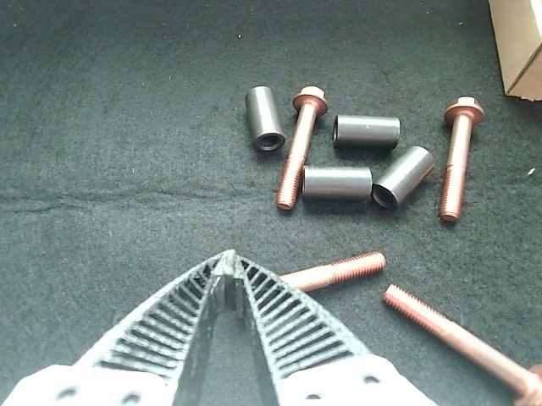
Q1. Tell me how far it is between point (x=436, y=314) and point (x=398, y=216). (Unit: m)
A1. 0.052

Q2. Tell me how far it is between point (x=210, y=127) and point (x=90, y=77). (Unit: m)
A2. 0.083

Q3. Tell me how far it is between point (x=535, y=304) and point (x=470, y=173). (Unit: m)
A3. 0.072

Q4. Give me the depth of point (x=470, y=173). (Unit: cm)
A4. 21.2

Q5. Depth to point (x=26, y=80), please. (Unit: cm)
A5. 23.1

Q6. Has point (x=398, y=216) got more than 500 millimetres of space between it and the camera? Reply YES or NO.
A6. NO

